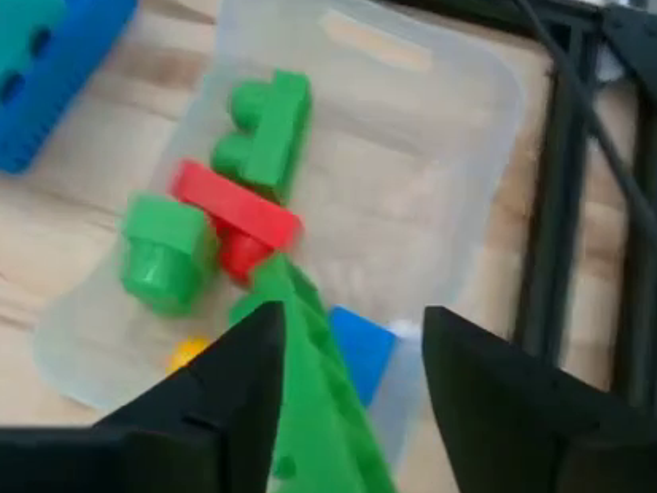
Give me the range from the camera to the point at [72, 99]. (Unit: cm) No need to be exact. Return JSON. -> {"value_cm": 28}
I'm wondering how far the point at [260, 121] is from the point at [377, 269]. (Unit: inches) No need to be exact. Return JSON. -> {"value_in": 4}
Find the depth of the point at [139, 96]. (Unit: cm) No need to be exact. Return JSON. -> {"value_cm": 29}
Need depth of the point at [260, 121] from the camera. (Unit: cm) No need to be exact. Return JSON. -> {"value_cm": 26}
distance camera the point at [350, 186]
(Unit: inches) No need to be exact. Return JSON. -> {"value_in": 11}
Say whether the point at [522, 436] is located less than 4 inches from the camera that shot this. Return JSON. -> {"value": true}
